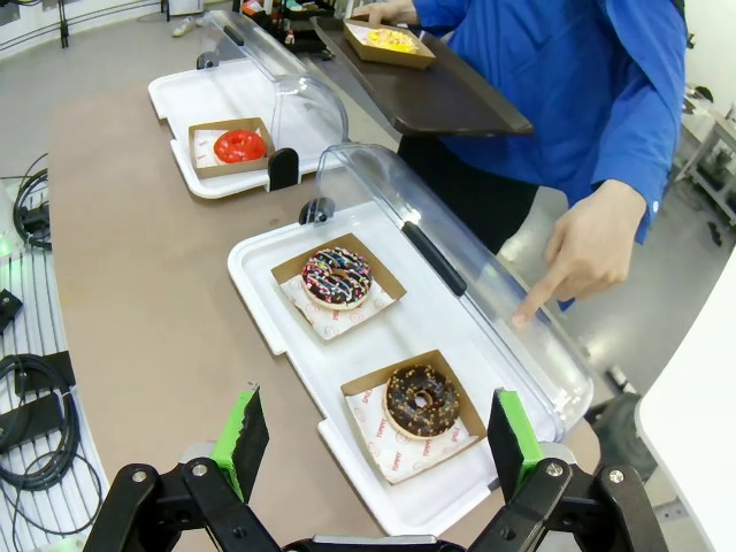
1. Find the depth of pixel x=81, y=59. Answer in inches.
~91.5 in
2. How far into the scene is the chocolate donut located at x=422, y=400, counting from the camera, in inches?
~19.2 in
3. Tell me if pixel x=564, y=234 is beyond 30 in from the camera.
no
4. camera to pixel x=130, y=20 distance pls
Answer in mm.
~2826 mm
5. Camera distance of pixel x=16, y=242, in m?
~0.650 m
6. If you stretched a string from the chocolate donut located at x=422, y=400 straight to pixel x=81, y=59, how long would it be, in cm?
~348.0 cm
